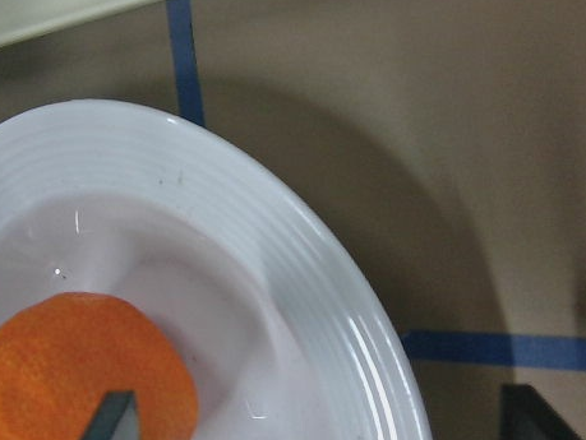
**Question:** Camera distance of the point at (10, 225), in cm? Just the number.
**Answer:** 21.8

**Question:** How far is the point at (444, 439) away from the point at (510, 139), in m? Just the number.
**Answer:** 0.096

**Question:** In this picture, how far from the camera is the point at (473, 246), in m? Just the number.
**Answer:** 0.177

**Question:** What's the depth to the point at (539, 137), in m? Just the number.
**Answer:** 0.163

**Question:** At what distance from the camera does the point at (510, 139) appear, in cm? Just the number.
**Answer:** 16.6

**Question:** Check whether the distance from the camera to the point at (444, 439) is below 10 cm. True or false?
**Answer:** false

